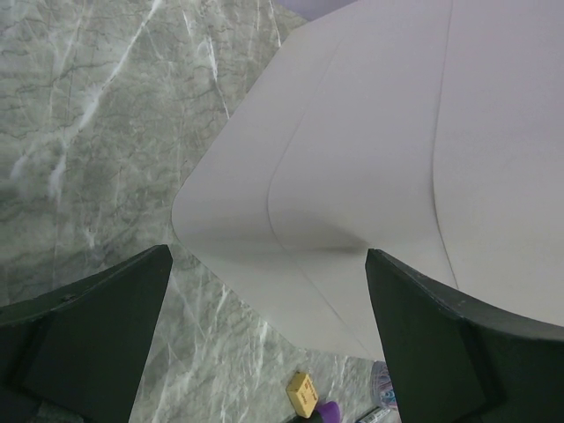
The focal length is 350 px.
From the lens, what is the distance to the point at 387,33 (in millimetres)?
213

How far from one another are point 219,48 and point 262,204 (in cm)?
15.7

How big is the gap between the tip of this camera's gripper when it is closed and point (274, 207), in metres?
0.026

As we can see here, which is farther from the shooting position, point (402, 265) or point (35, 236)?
point (35, 236)

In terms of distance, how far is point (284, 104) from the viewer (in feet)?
0.733

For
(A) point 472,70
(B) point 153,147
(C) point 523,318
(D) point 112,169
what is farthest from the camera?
(B) point 153,147

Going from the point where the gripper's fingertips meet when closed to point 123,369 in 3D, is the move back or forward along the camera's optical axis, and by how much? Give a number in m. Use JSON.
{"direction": "back", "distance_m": 0.043}

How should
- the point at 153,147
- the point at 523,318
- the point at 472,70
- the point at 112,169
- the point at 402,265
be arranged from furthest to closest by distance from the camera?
1. the point at 153,147
2. the point at 112,169
3. the point at 472,70
4. the point at 402,265
5. the point at 523,318

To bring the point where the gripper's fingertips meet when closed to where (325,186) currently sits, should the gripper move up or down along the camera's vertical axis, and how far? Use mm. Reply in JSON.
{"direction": "up", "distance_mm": 30}

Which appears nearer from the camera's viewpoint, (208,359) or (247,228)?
(247,228)

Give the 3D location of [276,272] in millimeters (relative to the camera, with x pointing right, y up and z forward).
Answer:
(-3, -34, 200)

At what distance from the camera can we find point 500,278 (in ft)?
0.428

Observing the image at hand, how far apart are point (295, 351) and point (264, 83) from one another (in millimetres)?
234

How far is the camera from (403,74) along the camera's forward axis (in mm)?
172

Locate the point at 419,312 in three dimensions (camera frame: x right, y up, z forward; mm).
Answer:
(38, -27, 93)

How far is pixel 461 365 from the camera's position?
71 mm

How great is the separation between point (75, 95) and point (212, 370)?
0.612 feet

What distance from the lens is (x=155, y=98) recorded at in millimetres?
212

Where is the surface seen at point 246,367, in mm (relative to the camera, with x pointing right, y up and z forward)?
(-26, -117, 260)

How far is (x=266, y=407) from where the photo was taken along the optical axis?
275mm

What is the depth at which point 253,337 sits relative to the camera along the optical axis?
0.884 feet

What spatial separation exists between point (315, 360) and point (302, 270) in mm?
195

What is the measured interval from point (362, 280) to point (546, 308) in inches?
2.89

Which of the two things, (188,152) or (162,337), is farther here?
(188,152)

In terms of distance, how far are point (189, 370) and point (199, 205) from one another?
0.349ft

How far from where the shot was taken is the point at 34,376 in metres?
0.068

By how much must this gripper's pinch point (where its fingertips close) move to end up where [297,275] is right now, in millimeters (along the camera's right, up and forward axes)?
(15, -17, 43)
